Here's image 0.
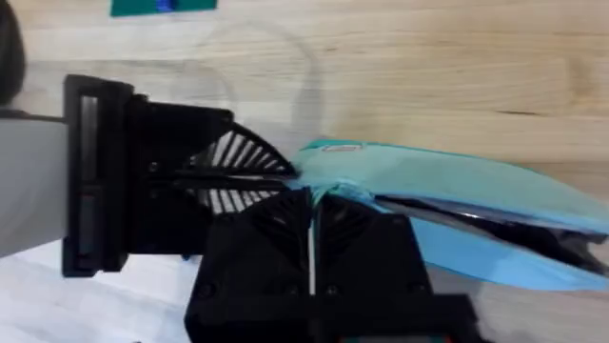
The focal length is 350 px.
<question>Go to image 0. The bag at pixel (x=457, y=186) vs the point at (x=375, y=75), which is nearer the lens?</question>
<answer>bag at pixel (x=457, y=186)</answer>
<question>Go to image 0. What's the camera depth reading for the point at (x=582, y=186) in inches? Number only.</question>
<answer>10.4</answer>
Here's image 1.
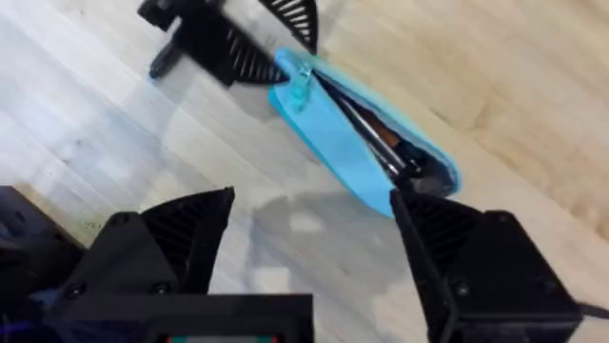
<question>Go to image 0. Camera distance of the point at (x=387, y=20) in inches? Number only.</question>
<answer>12.9</answer>
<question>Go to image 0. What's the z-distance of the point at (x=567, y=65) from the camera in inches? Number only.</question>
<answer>10.9</answer>
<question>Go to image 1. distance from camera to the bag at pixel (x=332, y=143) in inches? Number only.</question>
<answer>13.5</answer>
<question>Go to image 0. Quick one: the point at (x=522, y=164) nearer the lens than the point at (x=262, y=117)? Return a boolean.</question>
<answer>True</answer>
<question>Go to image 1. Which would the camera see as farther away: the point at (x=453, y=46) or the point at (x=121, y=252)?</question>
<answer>point at (x=453, y=46)</answer>
